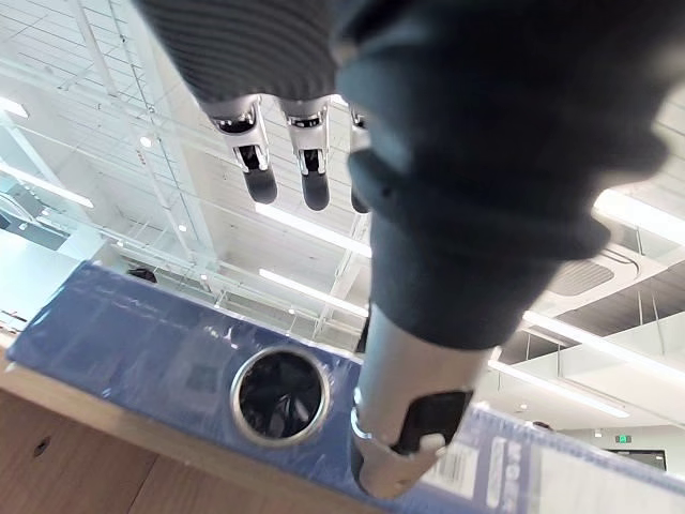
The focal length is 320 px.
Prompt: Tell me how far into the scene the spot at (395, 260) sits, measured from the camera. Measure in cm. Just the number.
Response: 5.6

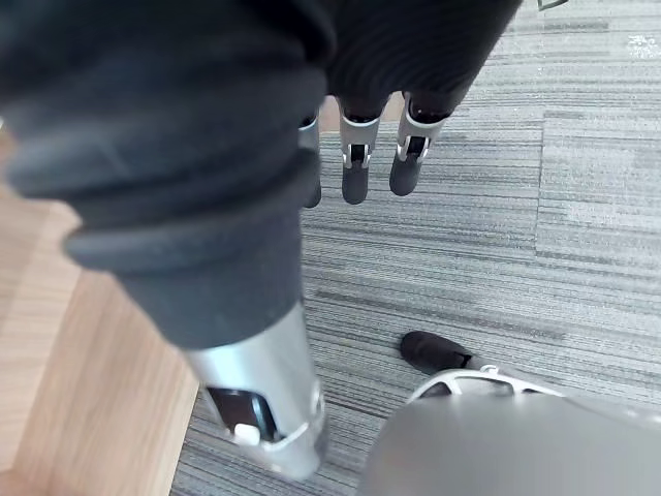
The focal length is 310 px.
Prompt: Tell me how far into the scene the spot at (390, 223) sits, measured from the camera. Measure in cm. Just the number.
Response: 61.7

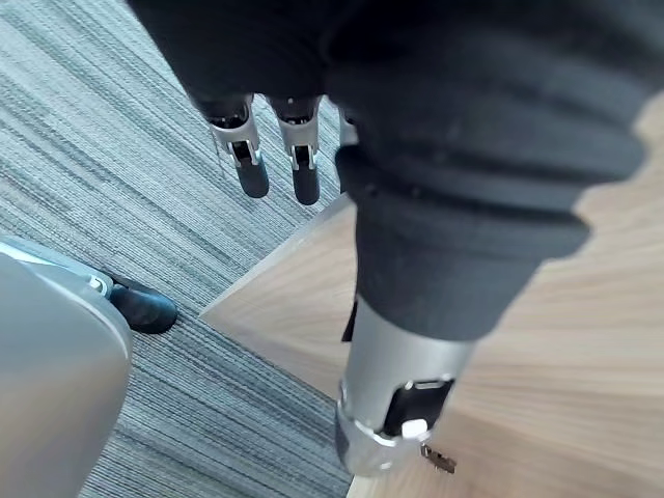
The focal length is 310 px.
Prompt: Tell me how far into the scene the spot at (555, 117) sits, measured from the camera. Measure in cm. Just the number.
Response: 4.2

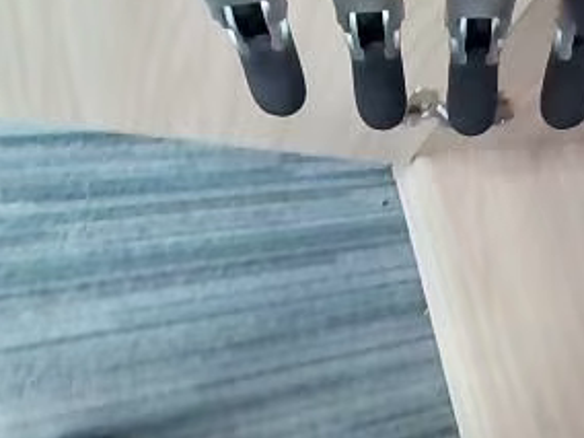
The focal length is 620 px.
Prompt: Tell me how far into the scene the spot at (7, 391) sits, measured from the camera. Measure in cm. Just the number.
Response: 56.1

